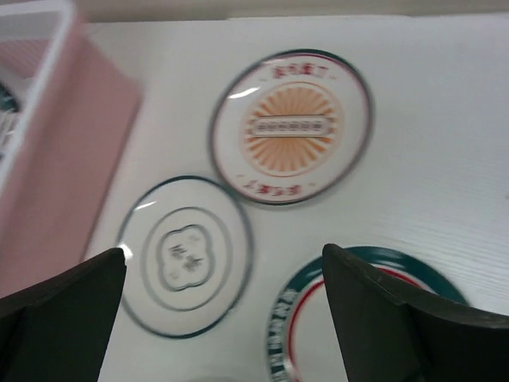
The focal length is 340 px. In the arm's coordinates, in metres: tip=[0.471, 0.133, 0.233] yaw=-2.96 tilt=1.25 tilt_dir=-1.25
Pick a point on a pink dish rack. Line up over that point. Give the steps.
Pink dish rack: at (29, 207)
Where the gripper would land: (313, 293)
Gap right in the picture ≈ -0.263 m
Gap up in the picture ≈ 0.090 m
Picture right, in the arm's axes = (cos(yaw), sin(yaw)) = (cos(-2.96), sin(-2.96)) = (-0.984, -0.181)
Picture up, in the arm's axes = (-sin(yaw), cos(yaw)) = (0.181, -0.984)
Move = gap right * picture right + gap up * picture up = -0.263 * (-0.984, -0.181) + 0.090 * (0.181, -0.984) = (0.275, -0.041) m
Target = tip + move = (0.471, 0.133) + (0.275, -0.041) = (0.746, 0.092) m
Distance to move = sqrt(0.275^2 + (-0.041)^2) = 0.278 m
Already lined up (within 0.02 m)? 0.278 >= 0.02, so no
